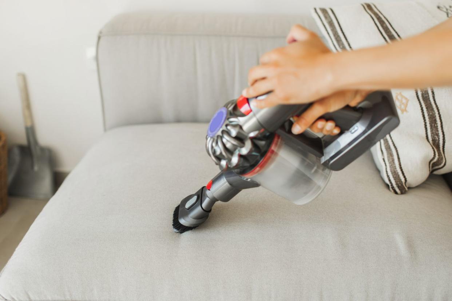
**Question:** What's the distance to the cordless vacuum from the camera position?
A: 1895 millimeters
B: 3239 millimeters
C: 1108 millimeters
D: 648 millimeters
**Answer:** C

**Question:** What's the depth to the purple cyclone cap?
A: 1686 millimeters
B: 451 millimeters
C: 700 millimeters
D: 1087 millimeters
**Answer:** D

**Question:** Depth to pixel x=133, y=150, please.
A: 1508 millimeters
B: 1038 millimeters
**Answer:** A

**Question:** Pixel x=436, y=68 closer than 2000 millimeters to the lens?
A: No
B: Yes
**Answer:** B

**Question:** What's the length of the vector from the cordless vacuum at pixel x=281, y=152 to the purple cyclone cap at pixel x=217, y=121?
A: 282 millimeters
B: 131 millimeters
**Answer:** B

